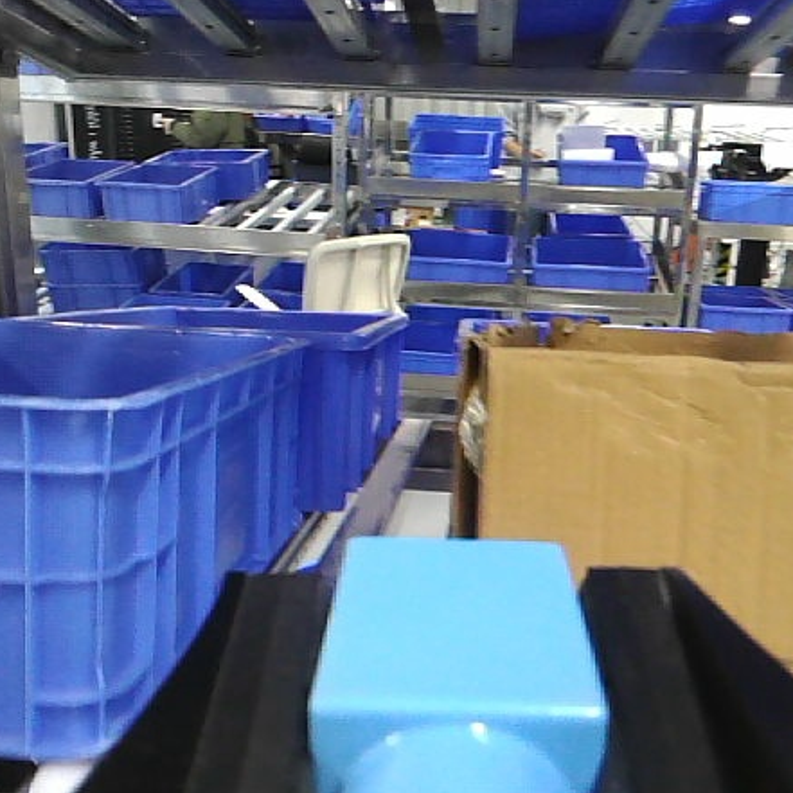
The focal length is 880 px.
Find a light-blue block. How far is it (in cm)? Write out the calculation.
Pixel: (459, 714)
Edges: (311, 695), (603, 695)
Span in the image = 603 − 311 = 292 px
Real span ≈ 2.9 cm
Distance = focal length × real span / span in the image = 880 × 2.9 / 292 = 8.7 cm
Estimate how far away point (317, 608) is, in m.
0.10
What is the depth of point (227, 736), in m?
0.08
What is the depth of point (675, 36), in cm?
95.8
